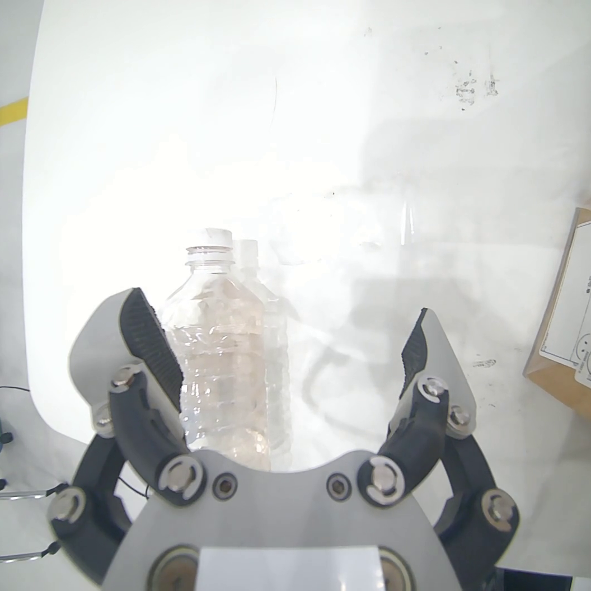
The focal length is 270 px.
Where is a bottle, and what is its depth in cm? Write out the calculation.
Pixel: (245, 249)
Edge pixels: (252, 240), (290, 451)
Apparent span = √((290 − 252)² + (451 − 240)²) = 214 px
Real span ≈ 16.5 cm
Distance = focal length × real span / apparent span = 270 × 16.5 / 214 = 20.8 cm
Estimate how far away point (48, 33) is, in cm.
23.9
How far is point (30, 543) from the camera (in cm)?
142.7
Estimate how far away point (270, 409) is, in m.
0.207
